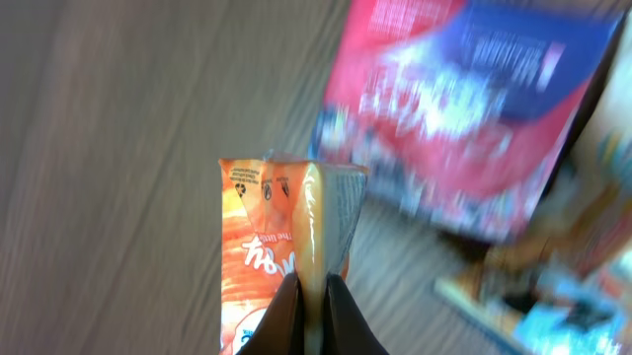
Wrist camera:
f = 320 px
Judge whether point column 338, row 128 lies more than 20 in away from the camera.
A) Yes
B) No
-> B)
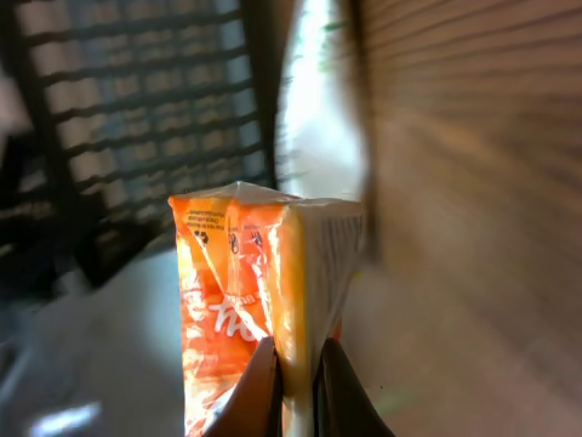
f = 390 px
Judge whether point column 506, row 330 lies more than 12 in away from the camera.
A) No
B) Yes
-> A)
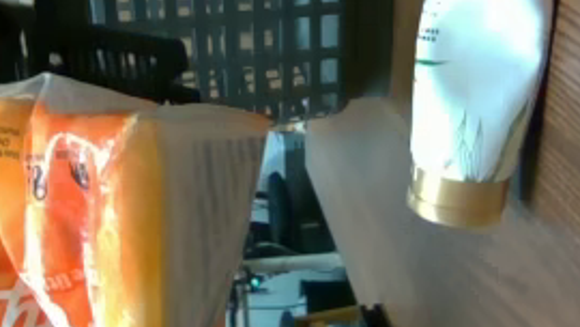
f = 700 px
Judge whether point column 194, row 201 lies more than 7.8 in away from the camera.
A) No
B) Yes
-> A)
